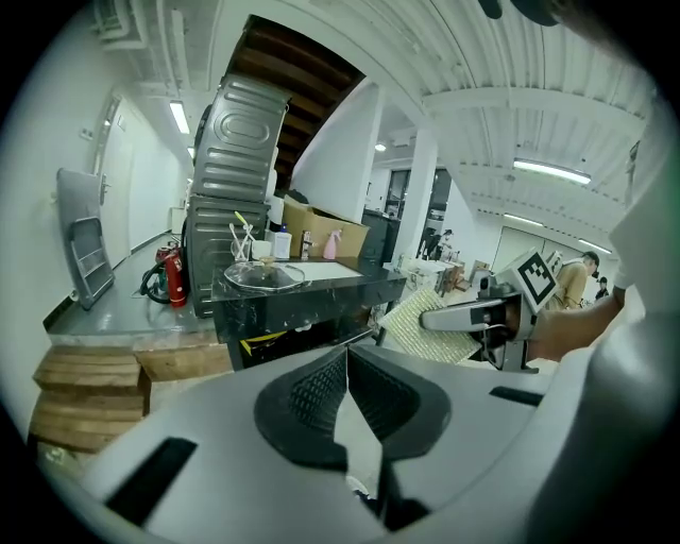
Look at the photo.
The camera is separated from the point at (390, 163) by 490.4 cm.
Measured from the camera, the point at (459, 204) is 450.8 cm away.
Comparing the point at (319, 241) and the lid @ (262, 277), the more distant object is the point at (319, 241).
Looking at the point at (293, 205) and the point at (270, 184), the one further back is the point at (293, 205).
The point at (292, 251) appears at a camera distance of 107.6 cm.
